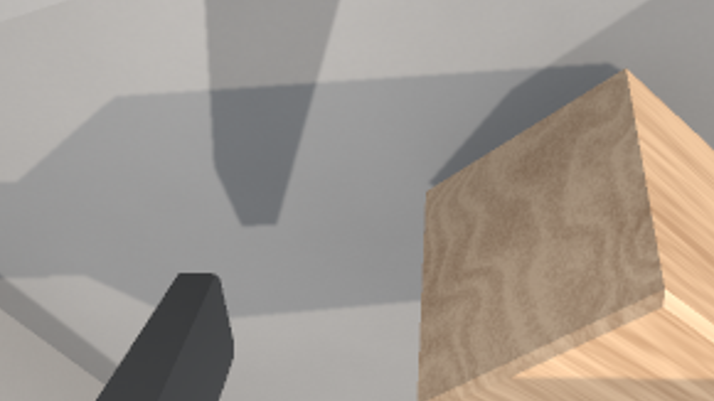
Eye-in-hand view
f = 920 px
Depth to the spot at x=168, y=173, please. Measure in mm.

140 millimetres

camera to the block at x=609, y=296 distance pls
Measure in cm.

9.8 centimetres

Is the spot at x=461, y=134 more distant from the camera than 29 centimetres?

no

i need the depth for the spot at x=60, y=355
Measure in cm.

18.2 centimetres

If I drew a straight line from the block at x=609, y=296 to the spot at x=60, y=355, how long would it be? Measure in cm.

11.7 centimetres

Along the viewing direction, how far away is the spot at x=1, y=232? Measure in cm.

15.4 centimetres

